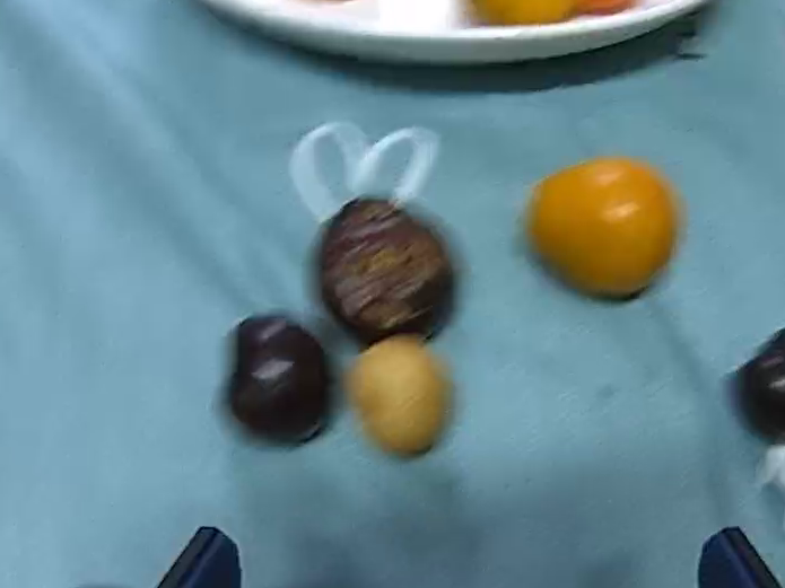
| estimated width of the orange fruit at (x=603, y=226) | 4.2 centimetres |
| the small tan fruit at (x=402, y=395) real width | 2.5 centimetres |
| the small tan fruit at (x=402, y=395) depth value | 16.3 centimetres |
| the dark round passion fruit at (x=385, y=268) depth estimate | 17.8 centimetres |
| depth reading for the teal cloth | 19.1 centimetres |
